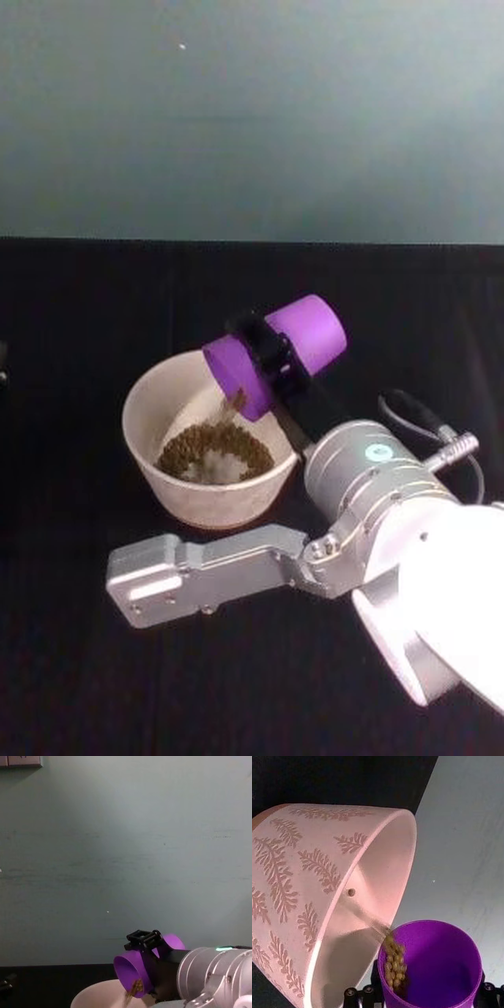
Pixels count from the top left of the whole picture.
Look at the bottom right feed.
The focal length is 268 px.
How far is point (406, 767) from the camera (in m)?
0.350
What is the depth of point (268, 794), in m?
0.154
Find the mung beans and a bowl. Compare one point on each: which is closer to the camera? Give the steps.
Mung beans: pixel (393, 960), depth ≈ 15.6 cm
Bowl: pixel (280, 878), depth ≈ 11.9 cm
Compare the depths: 11.9 < 15.6
Closer: bowl
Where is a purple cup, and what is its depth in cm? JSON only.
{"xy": [438, 975], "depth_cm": 16.7}
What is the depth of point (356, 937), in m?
0.218
